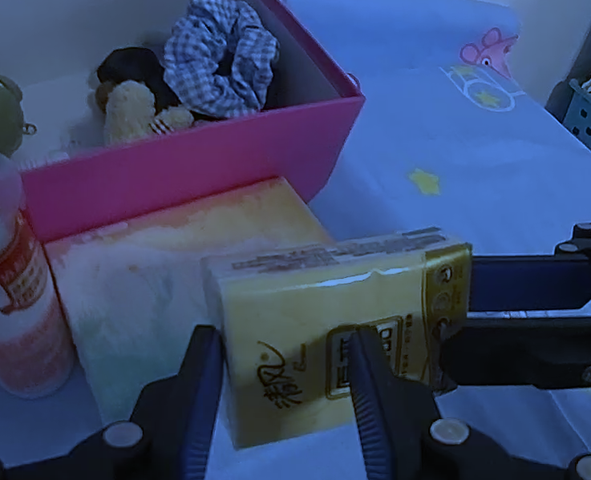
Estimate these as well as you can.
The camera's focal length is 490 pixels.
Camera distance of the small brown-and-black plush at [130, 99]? 23 cm, roughly.
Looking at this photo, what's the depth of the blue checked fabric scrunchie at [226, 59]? It's about 28 cm away.
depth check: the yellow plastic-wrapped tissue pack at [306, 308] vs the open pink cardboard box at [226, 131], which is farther It's the open pink cardboard box.
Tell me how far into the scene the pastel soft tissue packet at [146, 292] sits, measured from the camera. Its depth is about 19 cm.
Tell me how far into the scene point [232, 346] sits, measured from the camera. It's 12 cm away.
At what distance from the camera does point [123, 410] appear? 16 cm, roughly.
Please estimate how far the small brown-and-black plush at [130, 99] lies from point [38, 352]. 13 cm or so.
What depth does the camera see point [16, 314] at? Approximately 15 cm.
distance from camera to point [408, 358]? About 13 cm from the camera.
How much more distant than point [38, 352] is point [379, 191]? Point [379, 191] is farther by 16 cm.
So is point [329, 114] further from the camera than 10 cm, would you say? yes
